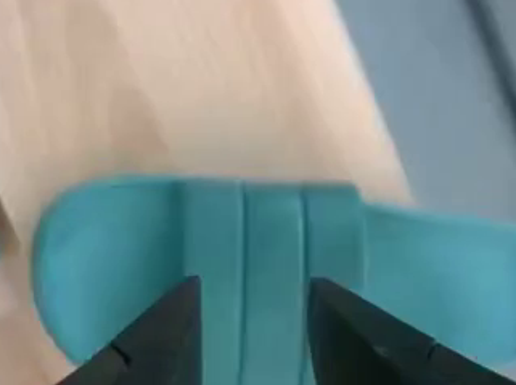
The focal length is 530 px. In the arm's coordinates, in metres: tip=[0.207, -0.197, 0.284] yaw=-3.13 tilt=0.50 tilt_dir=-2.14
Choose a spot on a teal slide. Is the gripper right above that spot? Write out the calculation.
Teal slide: pixel (135, 233)
Going straight down, the gripper lands at: (166, 266)
Error right in the image ≈ -0.013 m
Error up in the image ≈ 0.013 m
Image right, in the arm's axes = (cos(yaw), sin(yaw)) = (cos(-3.13), sin(-3.13)) = (-1.000, -0.012)
Image up, in the arm's axes = (-sin(yaw), cos(yaw)) = (0.012, -1.000)
Move = error right × image right + error up × image up = -0.013 × (-1.000, -0.012) + 0.013 × (0.012, -1.000) = (0.013, -0.013) m
Target = tip + move = (0.207, -0.197) + (0.013, -0.013) = (0.220, -0.210) m
Distance to move = √(0.013² + (-0.013)²) = 0.018 m
Lined up (within 0.02 m)? 0.018 < 0.02, so yes
